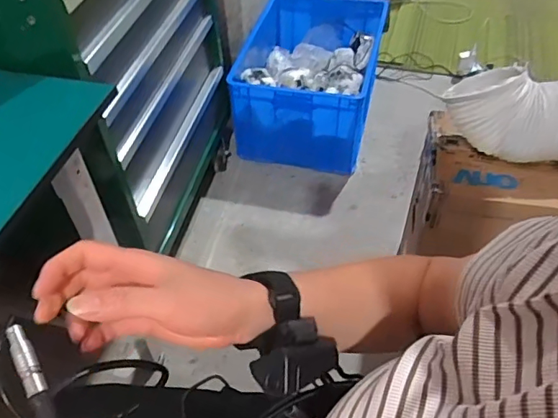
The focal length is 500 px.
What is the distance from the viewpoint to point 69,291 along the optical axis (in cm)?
35.5

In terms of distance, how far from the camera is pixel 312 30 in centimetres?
189.7

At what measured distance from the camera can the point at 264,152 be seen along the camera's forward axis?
5.377 ft

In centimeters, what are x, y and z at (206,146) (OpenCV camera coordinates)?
(-22.8, -19.5, 156.4)

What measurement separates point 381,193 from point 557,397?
4.454 feet

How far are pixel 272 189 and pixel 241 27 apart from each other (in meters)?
0.588

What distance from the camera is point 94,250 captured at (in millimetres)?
342

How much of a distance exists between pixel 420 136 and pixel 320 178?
421mm

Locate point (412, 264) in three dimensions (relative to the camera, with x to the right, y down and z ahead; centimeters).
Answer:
(11.9, 4.9, 45.5)

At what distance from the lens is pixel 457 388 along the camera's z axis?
0.274 metres

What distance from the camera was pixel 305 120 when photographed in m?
1.510

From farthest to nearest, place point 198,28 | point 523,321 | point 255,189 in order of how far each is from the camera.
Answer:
1. point 255,189
2. point 198,28
3. point 523,321

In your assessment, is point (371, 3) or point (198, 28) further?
point (371, 3)

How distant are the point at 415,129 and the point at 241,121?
0.643 m

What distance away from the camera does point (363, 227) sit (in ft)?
4.987

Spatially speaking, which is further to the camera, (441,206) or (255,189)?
(255,189)

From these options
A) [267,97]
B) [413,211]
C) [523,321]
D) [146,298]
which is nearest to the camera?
[523,321]

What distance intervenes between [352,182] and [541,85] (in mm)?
742

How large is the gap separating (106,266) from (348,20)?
1.682m

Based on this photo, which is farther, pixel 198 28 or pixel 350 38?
pixel 350 38

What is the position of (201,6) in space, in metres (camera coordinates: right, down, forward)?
(-0.206, -0.533, 1.326)

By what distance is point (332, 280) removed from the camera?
1.383 ft

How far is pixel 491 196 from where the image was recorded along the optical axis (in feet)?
3.032
